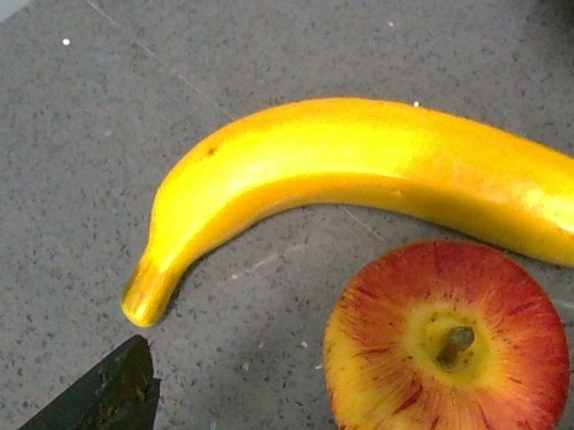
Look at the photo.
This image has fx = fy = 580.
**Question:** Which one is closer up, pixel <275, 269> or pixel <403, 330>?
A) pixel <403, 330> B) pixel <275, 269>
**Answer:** A) pixel <403, 330>

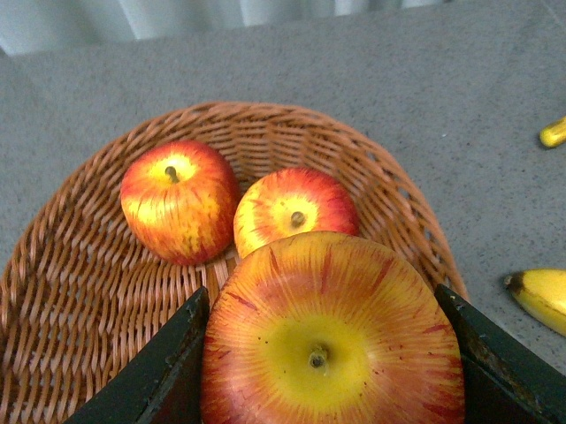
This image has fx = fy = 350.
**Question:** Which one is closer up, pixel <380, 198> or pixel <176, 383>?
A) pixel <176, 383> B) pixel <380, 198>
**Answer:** A) pixel <176, 383>

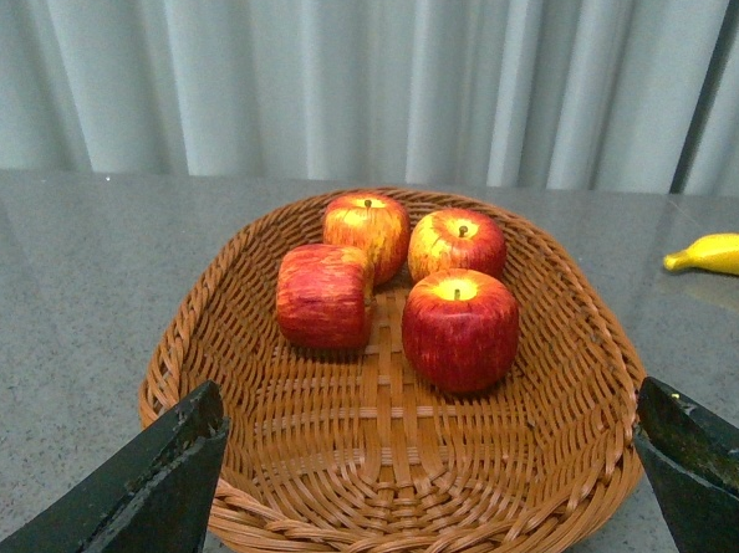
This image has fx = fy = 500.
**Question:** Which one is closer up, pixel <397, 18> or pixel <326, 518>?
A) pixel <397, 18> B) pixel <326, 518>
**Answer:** B) pixel <326, 518>

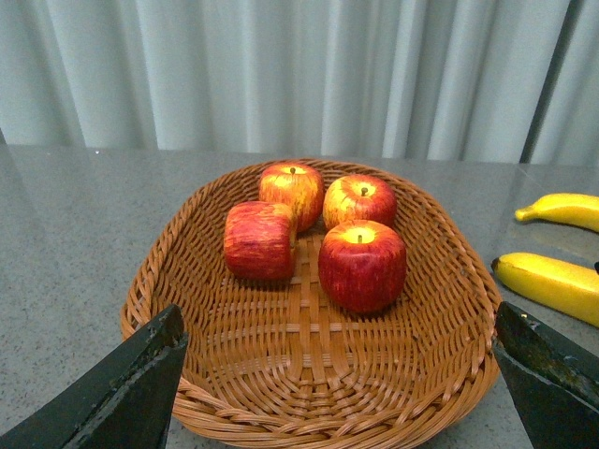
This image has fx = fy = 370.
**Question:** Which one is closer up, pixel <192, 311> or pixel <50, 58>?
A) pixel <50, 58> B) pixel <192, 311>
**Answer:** B) pixel <192, 311>

